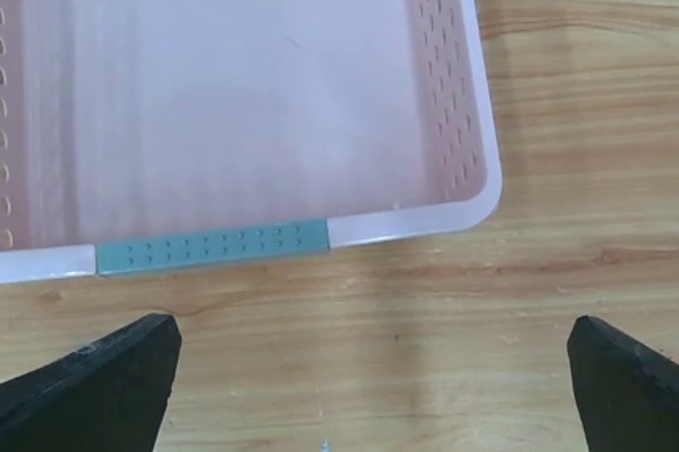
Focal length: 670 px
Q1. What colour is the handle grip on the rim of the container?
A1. The grip is teal, a muted blue-green.

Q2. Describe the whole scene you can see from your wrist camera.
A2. A shallow plastic basket sits on a wood-grain surface, partly cut off by the top and left edges of the view. It looks empty in the part I can see, with small slots in its sides and a differently coloured grip on its near rim. My two dark gripper fingers show at the bottom left and bottom right, with open surface between them.

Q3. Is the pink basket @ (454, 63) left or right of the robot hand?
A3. right

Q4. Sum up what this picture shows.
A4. It shows my open gripper fingers over a wooden-looking surface, in front of a pale pink plastic basket.

